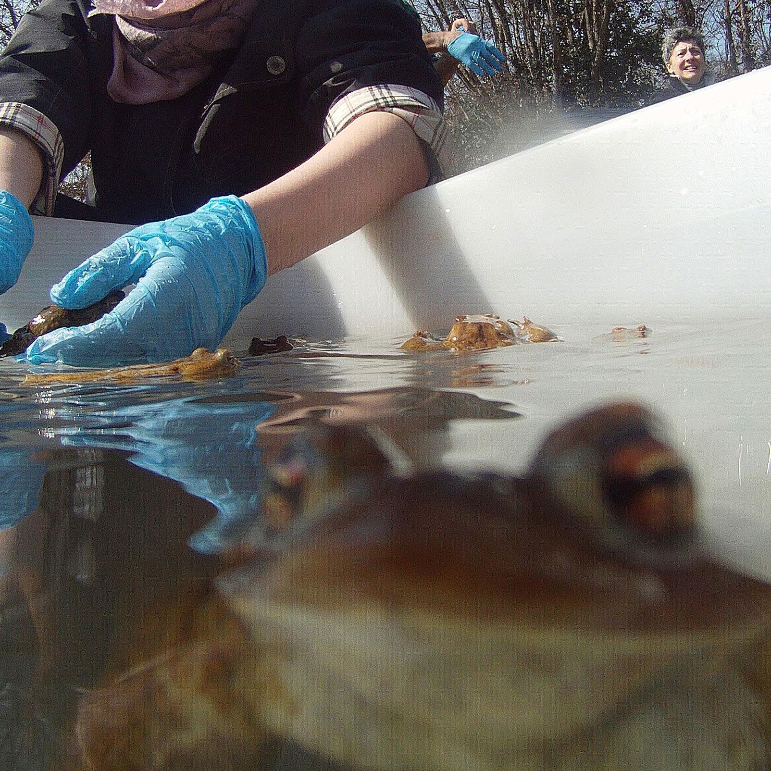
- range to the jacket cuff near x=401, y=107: 89.5 centimeters
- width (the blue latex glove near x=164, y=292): 9.6 centimeters
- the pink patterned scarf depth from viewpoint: 93.9 centimeters
